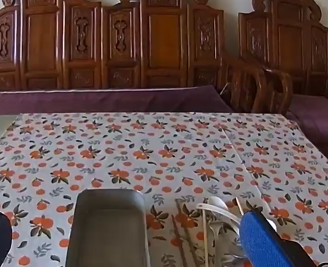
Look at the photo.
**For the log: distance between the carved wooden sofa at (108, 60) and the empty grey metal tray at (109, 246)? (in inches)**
49.2

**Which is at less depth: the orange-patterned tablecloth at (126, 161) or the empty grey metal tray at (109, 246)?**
empty grey metal tray

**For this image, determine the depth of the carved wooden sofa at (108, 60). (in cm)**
152.5

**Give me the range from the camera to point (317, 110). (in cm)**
137.4

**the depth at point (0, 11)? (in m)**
1.377

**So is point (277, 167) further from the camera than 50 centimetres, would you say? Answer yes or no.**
yes

